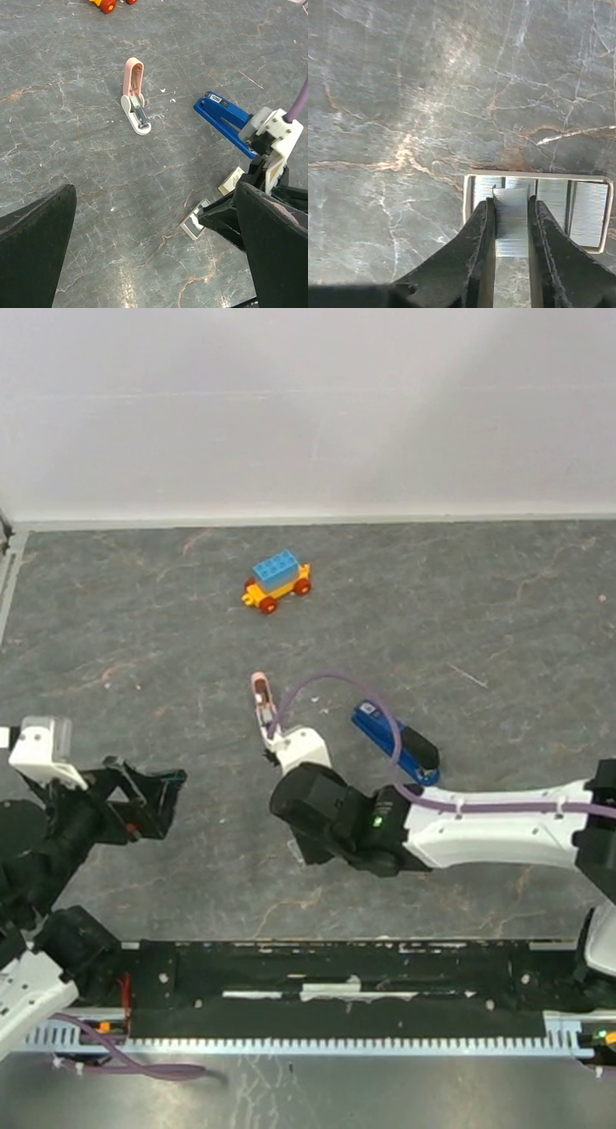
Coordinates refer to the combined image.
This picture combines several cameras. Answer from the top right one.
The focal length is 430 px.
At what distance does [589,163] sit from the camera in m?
0.171

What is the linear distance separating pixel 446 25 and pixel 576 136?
6.9cm

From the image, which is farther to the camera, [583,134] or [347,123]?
[347,123]

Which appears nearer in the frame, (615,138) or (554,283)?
(554,283)

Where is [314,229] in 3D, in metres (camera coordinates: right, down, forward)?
(-0.066, 0.035, 0.204)

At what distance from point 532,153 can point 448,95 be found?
0.043m

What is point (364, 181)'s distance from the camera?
0.194 m

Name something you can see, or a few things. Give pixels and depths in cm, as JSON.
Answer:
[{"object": "open staple tray", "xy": [589, 214], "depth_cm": 16.4}]

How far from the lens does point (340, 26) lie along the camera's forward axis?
18.5 centimetres

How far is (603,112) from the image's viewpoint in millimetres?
166

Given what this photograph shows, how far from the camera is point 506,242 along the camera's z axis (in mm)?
155

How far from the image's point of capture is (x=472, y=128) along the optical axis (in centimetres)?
18.0

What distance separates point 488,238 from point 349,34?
0.118 m

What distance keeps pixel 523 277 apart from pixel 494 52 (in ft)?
0.318

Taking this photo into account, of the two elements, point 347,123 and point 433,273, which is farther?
point 347,123

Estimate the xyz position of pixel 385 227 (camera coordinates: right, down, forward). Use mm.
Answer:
(-33, 33, 196)

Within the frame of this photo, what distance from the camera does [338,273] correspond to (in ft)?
0.671

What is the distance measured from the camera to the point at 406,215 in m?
0.192
